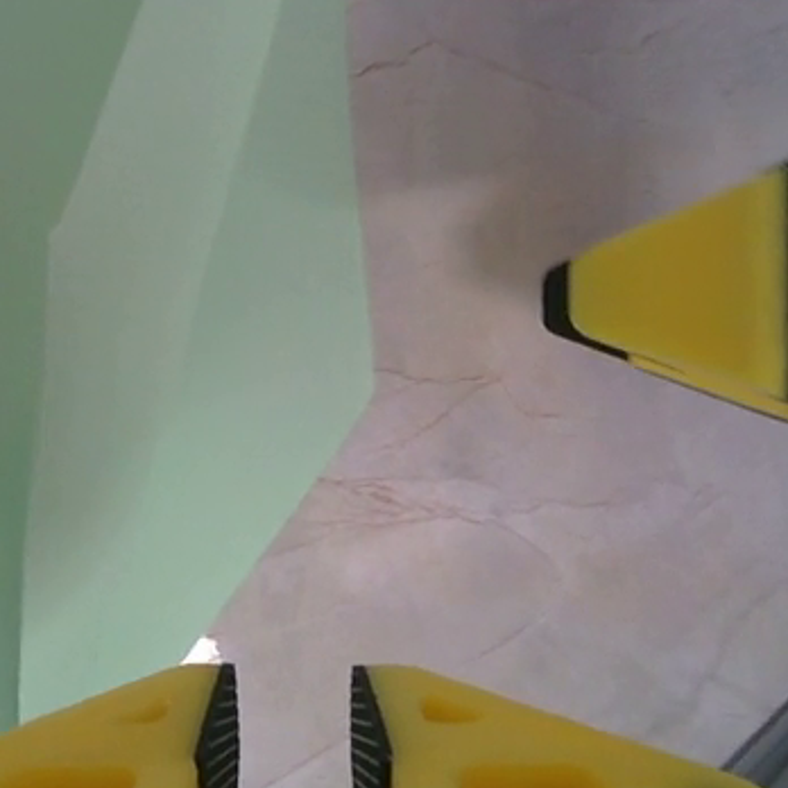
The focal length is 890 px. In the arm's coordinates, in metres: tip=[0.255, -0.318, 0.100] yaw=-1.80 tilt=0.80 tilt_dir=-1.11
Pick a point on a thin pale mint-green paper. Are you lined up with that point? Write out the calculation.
Thin pale mint-green paper: pixel (277, 374)
Spot straight below the gripper: (5, 583)
Error right in the picture ≈ 0.058 m
Error up in the picture ≈ 0.036 m
Picture right, in the arm's axes = (cos(yaw), sin(yaw)) = (cos(-1.80), sin(-1.80)) = (-0.227, -0.974)
Picture up, in the arm's axes = (-sin(yaw), cos(yaw)) = (0.974, -0.227)
Move = error right × picture right + error up × picture up = 0.058 × (-0.227, -0.974) + 0.036 × (0.974, -0.227) = (0.022, -0.065) m
New position = tip + move = (0.255, -0.318) + (0.022, -0.065) = (0.277, -0.383) m
Distance to move = √(0.022² + (-0.065)²) = 0.069 m
Lined up (within 0.02 m)? 0.069 ≥ 0.02, so no
